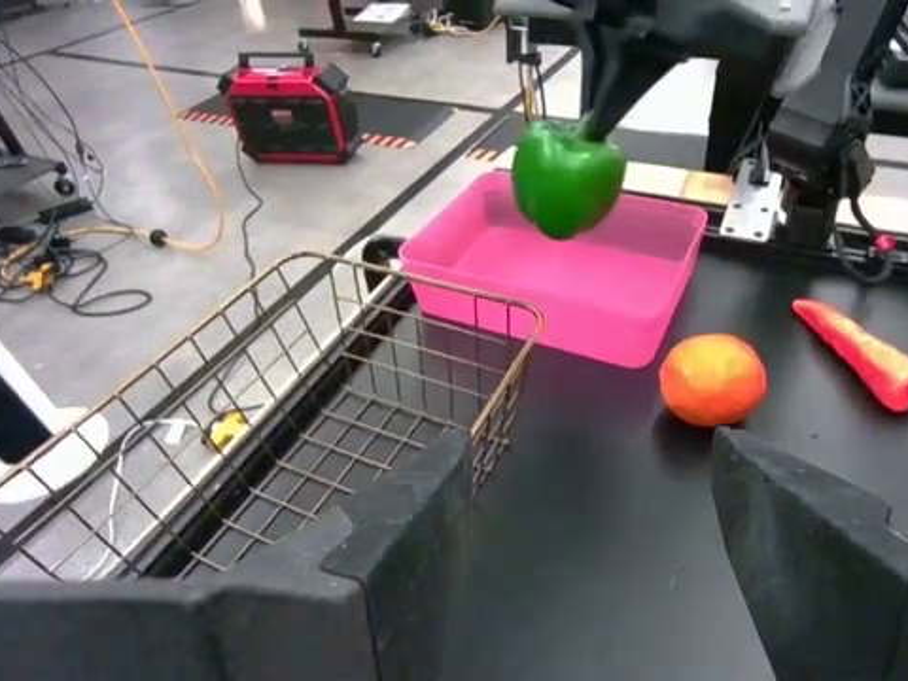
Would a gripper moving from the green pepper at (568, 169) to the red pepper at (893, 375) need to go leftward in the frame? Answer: no
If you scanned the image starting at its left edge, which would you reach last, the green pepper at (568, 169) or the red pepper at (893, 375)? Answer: the red pepper
